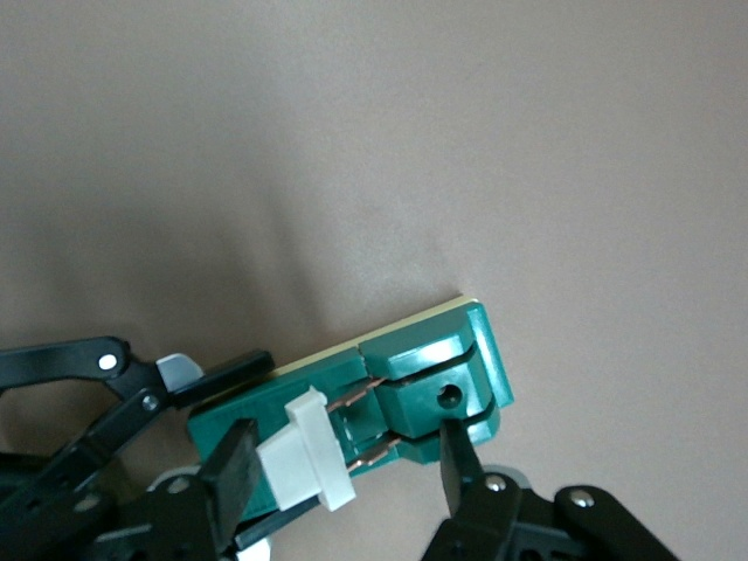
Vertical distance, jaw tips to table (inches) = 1.3
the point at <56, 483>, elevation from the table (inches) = 2.0
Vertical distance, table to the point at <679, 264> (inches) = 0.0
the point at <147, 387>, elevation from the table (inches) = 1.3
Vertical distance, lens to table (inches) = 7.7
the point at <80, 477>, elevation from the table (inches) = 1.9
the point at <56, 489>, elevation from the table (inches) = 2.0
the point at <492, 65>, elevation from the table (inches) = 0.0
